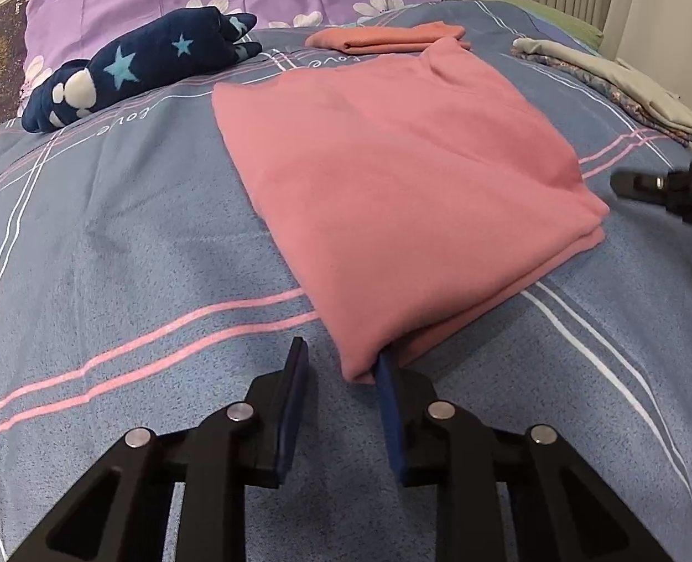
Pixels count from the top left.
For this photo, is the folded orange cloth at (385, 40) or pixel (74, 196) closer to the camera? Closer: pixel (74, 196)
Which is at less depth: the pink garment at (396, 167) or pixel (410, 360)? Looks like pixel (410, 360).
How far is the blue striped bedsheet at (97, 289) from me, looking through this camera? I'd say 5.7 inches.
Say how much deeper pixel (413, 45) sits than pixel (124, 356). My estimate is 9.4 inches.
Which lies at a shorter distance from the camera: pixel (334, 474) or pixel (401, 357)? Pixel (334, 474) is the nearer one.
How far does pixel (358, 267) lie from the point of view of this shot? Looks like 5.2 inches.
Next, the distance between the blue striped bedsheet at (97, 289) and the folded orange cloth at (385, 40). 16.5 inches or so.
